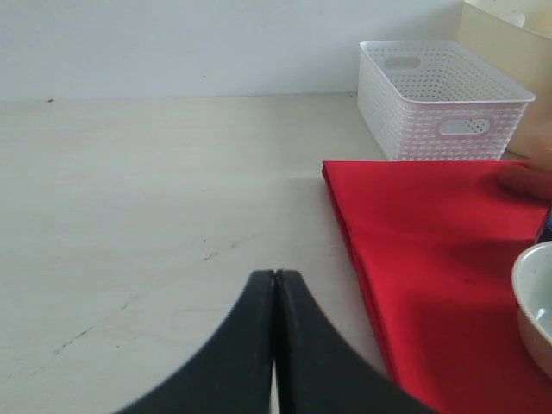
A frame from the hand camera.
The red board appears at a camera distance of 0.375 metres.
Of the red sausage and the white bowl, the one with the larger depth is the red sausage.
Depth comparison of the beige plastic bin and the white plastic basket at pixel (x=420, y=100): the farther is the white plastic basket.
